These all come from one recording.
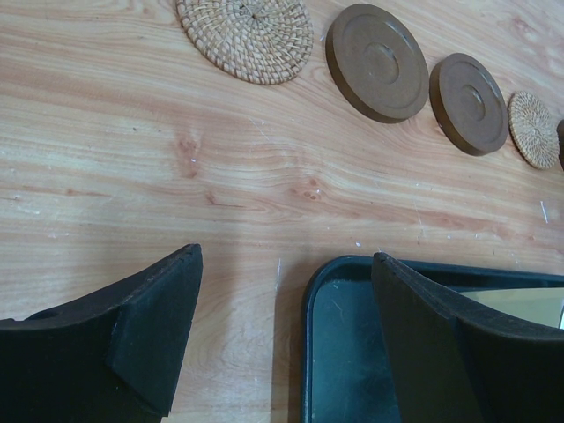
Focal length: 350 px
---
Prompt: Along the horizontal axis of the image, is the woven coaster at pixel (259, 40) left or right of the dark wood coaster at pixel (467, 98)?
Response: left

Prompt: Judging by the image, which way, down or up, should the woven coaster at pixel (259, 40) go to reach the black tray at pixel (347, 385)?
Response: down

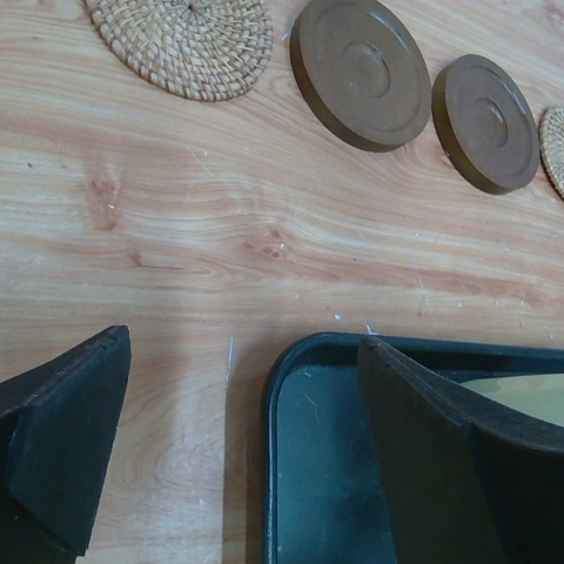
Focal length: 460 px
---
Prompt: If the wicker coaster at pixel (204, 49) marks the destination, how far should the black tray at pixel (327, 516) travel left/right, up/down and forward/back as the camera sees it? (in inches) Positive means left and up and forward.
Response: +2.5, +9.6, +0.5

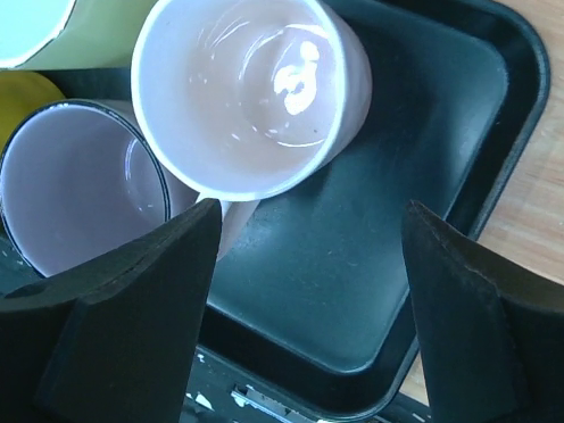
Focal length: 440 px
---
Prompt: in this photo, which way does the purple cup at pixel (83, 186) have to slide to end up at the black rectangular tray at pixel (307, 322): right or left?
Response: right

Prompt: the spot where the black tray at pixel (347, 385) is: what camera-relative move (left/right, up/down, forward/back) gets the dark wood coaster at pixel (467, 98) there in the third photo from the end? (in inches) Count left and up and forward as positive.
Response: +5.7, -9.3, -4.6

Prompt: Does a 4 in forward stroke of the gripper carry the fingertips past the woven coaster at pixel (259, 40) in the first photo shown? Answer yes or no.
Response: No

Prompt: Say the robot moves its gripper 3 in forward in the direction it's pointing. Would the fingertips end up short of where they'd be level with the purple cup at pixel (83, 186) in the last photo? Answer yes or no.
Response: No

